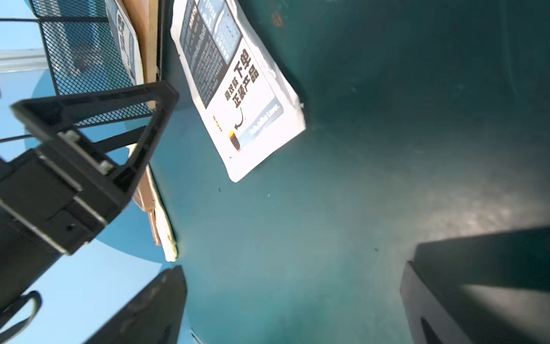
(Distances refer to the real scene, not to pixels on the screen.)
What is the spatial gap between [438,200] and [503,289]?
29 mm

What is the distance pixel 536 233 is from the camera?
0.221ft

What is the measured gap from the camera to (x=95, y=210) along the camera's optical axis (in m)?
0.140

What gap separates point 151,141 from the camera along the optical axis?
165mm

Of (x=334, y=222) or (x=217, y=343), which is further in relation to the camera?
(x=217, y=343)

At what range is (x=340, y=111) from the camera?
105 mm

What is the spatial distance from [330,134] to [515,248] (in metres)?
0.070

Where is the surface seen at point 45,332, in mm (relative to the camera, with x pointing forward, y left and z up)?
(599, 477, -308)

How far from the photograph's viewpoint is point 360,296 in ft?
0.428

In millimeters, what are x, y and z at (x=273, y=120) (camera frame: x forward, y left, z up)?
(136, 0, 26)

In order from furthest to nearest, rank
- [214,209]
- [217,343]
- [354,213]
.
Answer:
[217,343] → [214,209] → [354,213]

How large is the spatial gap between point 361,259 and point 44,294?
751 millimetres

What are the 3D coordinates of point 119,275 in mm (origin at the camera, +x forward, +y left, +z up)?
(662, 370, -225)

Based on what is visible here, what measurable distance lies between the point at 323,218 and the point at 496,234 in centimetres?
7.2

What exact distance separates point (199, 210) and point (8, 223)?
16.7 cm

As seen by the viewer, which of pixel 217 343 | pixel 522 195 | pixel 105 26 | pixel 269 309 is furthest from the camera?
pixel 217 343

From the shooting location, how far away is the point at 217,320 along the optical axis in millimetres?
379

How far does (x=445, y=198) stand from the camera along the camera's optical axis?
0.273ft

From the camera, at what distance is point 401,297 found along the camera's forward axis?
0.358ft

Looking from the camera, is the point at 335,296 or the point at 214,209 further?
the point at 214,209

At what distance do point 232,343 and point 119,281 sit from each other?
448mm

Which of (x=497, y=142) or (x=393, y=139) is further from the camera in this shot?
(x=393, y=139)

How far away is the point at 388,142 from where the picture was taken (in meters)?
0.093
